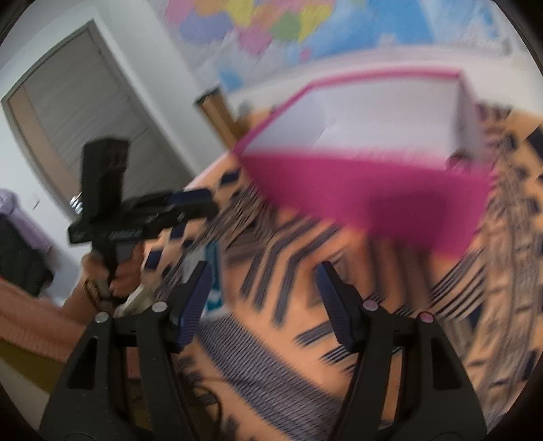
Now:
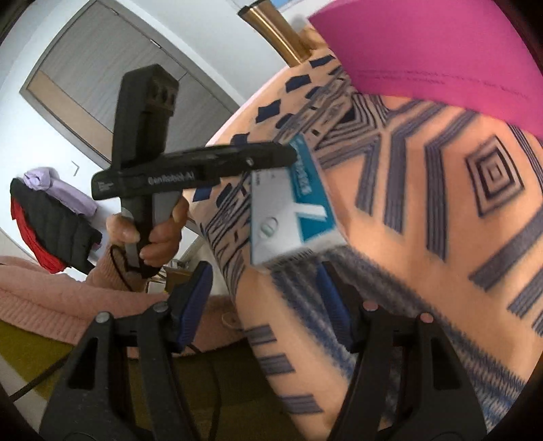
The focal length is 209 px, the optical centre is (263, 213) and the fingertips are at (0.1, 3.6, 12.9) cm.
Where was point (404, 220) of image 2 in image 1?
[263, 304]
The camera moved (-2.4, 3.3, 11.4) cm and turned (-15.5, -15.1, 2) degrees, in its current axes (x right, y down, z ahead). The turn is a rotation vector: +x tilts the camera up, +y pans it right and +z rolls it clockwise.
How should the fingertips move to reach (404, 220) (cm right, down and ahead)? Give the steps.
Match in image 1: (263, 304)
Lens distortion: too large to triangulate
Depth ~ 10.3 cm
Right of the camera ~ 8.3 cm
Down from the camera ~ 0.5 cm
Offset = (right, down, depth) - fingertips = (8.3, 0.5, 10.3) - (0.1, 3.6, 12.9) = (8.2, -3.1, -2.6) cm
Would the fingertips close on that exact spot? no
